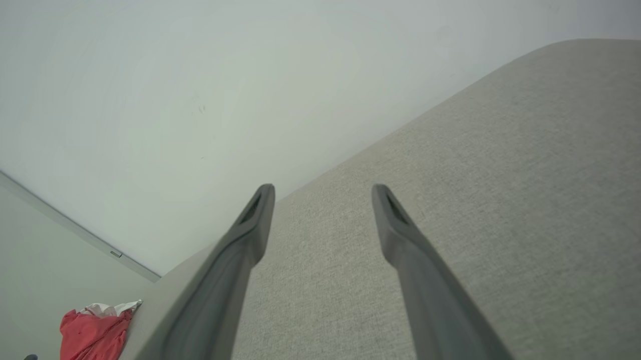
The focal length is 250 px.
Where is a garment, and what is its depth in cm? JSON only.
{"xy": [94, 334], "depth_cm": 45.0}
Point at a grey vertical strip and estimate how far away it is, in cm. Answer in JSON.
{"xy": [94, 244], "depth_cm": 82.7}
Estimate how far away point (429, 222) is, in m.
0.241
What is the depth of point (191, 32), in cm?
52.7
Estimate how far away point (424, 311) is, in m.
0.062
